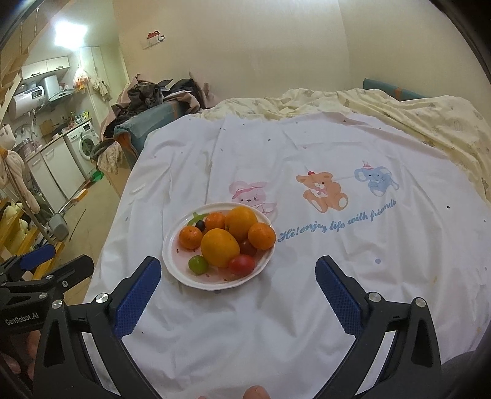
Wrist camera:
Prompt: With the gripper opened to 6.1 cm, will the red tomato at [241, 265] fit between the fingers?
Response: yep

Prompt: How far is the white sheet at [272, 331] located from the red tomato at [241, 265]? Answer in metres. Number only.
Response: 0.104

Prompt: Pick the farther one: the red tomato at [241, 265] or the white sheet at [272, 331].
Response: red tomato

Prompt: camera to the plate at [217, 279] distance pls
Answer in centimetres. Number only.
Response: 28.1

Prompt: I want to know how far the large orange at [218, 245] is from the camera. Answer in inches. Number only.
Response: 10.8

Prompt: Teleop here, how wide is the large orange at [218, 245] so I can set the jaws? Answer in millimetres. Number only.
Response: 55

